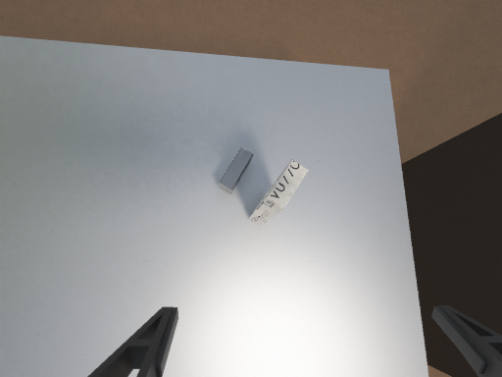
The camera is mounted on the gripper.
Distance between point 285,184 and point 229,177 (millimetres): 111mm
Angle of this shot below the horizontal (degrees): 74°
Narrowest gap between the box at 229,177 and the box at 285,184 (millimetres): 35mm
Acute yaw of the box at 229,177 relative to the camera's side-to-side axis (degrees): 61°
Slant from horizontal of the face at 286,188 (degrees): 0°
